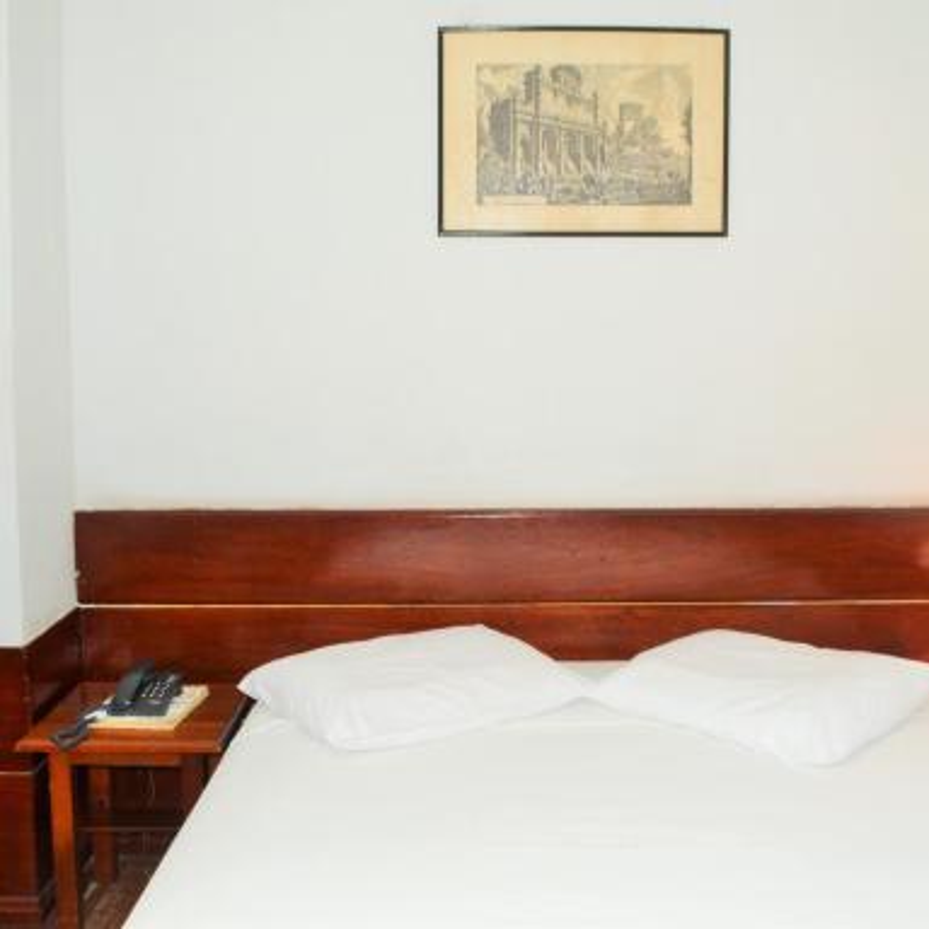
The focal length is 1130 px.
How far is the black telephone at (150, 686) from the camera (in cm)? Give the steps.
Opposite edges: (115, 689), (182, 689)
Real size across the line of sight ~ 14.6 cm
Size in the image = 182 - 115 = 67 px
Depth = focal length * real size / size in the image = 1130 * 14.6 / 67 = 246.2 cm
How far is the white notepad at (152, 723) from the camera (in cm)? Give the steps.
Opposite edges: (93, 729), (208, 687)
Real size across the line of sight ~ 26.3 cm
Size in the image = sqrt((208 - 93)**2 + (729 - 687)**2) = 122 px
Depth = focal length * real size / size in the image = 1130 * 26.3 / 122 = 243.6 cm
